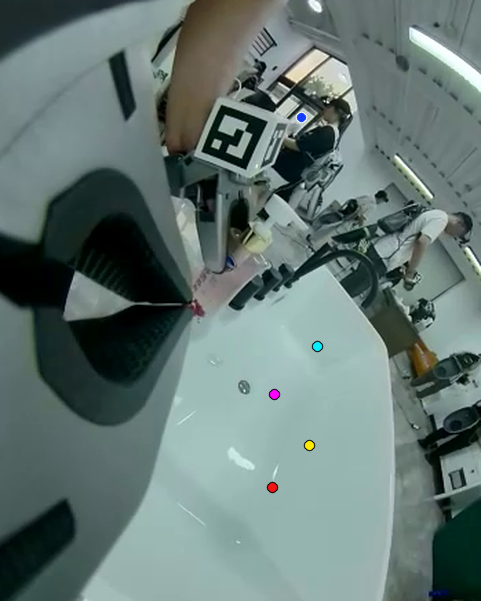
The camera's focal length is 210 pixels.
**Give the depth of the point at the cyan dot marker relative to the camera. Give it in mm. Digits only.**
1266

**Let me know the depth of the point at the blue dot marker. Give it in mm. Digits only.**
3770

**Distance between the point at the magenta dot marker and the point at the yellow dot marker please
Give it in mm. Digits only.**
309

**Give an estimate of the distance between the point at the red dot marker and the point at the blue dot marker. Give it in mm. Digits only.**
5922

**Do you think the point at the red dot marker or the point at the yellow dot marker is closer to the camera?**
point at the red dot marker

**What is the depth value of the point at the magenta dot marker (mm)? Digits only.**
980

